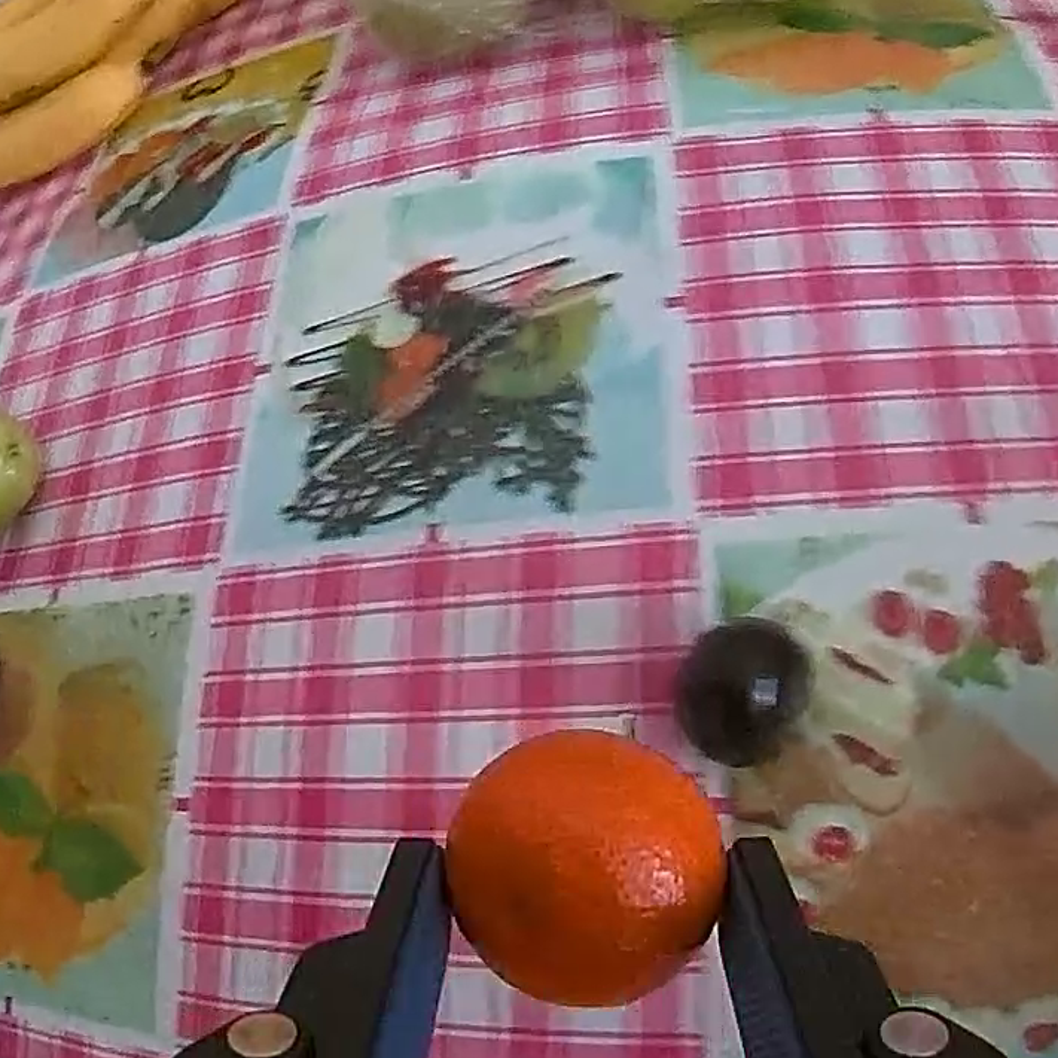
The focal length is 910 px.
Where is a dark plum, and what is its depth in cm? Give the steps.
Pixel: (740, 692)
Opposite edges: (698, 751), (785, 627)
Size in pixels = √((785 - 698)² + (751 - 627)²) = 151 px
Actual size ≈ 2.8 cm
Depth = focal length · actual size / size in pixels = 910 · 2.8 / 151 = 16.9 cm
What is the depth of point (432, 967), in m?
0.102
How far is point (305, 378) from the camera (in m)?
0.239
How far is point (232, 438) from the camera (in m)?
0.238
